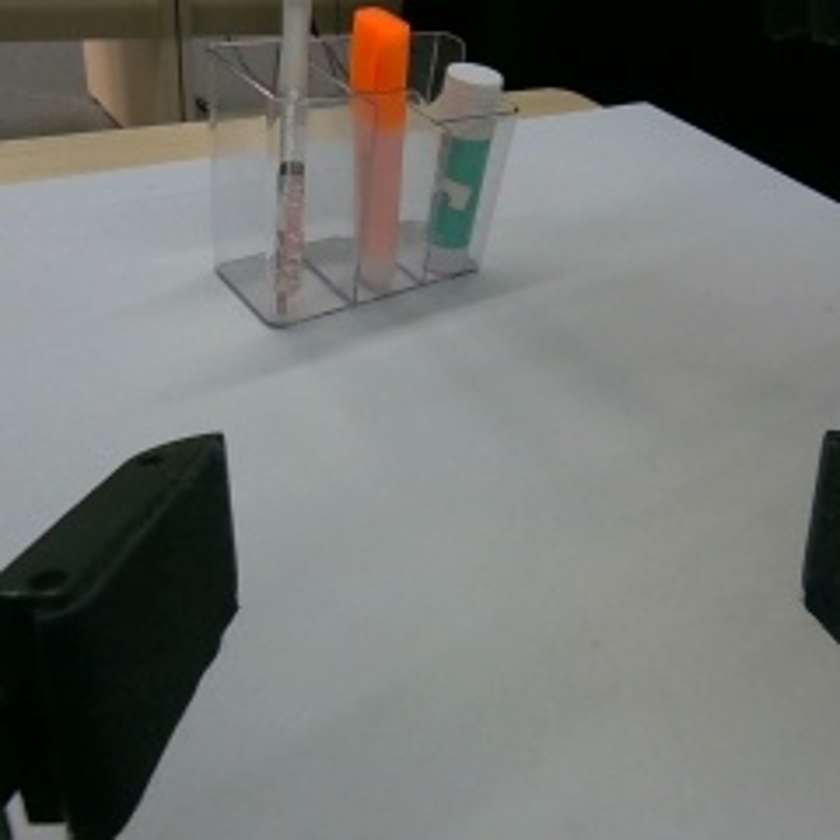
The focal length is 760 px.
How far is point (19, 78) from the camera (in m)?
2.095
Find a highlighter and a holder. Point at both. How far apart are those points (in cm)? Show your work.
Highlighter: pixel (376, 260), depth ≈ 34.7 cm
Holder: pixel (404, 183), depth ≈ 32.8 cm
Offset in the image plane ≈ 3.3 cm
Depth offset = 34.7 - 32.8 = 1.9 cm
Distance = √(offset in the image plane² + depth offset²) = √(3.3² + 1.9²) = 3.8 cm
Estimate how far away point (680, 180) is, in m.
0.557
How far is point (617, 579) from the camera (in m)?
0.266
